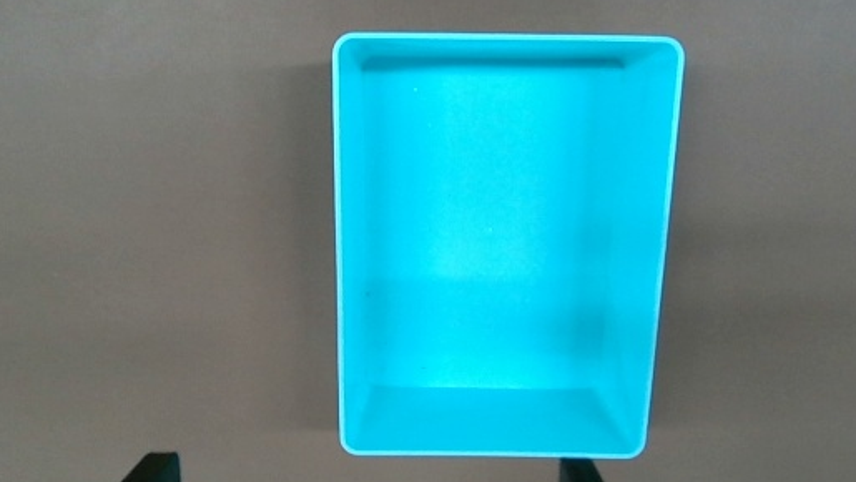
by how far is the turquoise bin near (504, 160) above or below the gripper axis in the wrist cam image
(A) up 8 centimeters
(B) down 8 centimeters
A
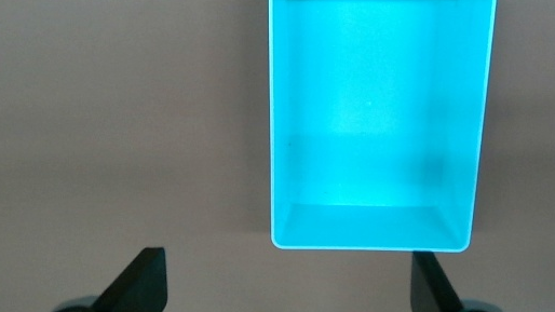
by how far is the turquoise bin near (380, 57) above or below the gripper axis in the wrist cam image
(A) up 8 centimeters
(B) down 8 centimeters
A
